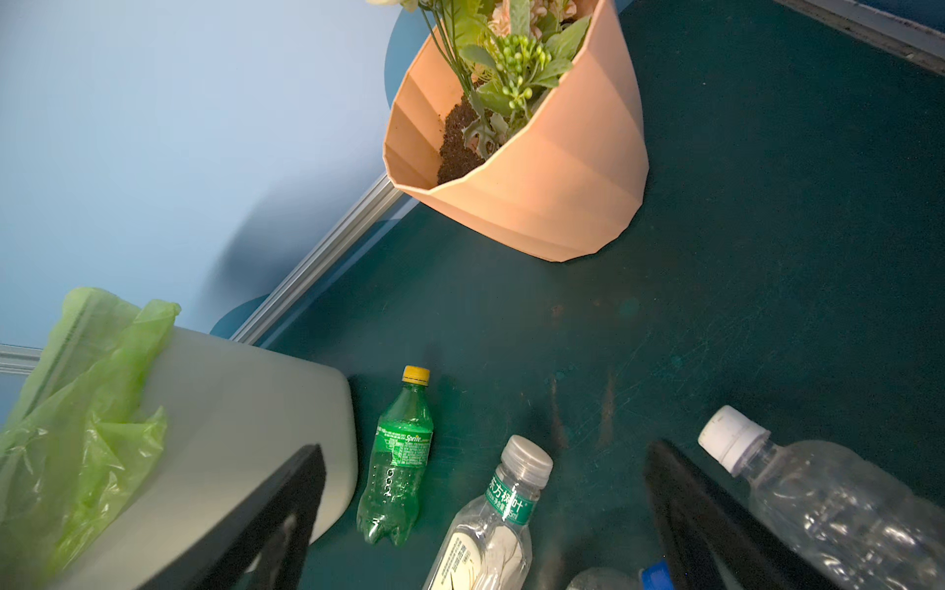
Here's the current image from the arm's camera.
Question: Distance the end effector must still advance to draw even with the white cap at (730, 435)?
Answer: 6.7 centimetres

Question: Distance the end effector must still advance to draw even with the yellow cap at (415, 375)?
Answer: 22.6 centimetres

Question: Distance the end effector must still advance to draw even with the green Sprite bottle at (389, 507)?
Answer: 13.3 centimetres

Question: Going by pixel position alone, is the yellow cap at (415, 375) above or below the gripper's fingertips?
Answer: above

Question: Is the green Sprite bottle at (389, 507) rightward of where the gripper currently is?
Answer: no

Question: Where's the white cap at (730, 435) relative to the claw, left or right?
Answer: right

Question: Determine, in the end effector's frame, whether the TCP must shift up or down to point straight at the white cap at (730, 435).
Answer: down

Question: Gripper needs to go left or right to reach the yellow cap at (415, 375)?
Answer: left

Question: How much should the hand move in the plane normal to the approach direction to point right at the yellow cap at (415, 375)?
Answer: left: 6.3 centimetres, down: 18.3 centimetres

